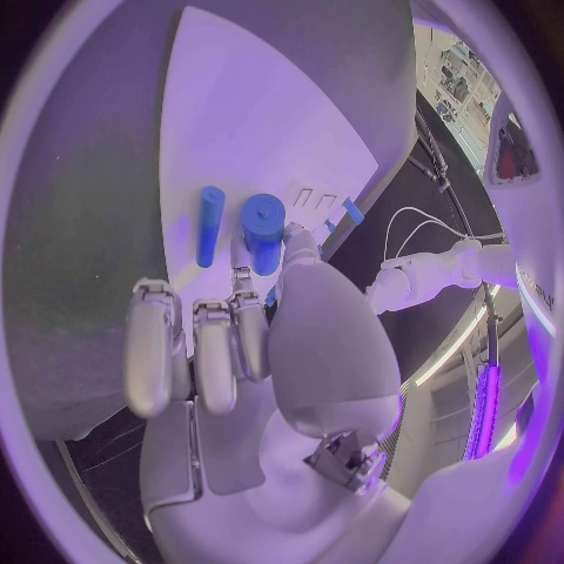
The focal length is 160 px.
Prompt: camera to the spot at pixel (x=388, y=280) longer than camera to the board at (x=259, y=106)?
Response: yes

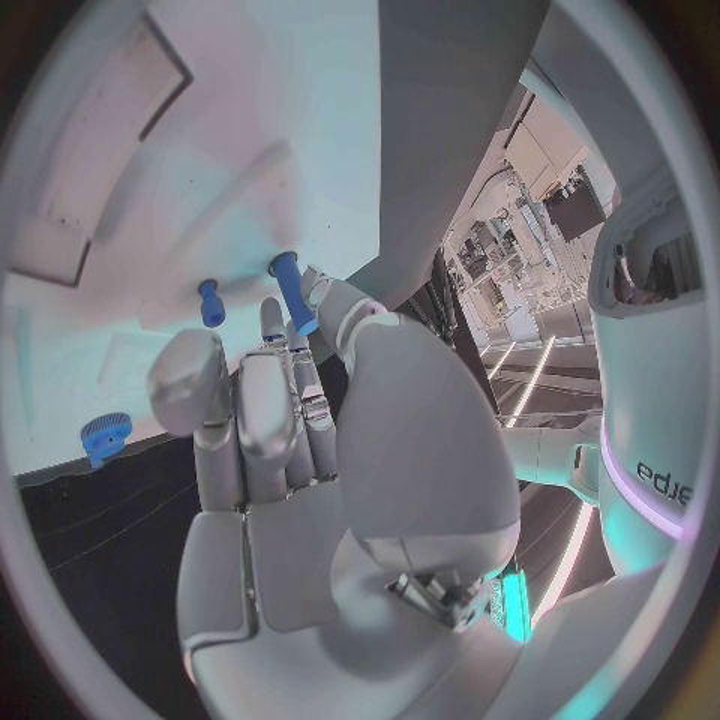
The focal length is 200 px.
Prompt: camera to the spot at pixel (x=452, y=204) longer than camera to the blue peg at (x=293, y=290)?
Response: yes

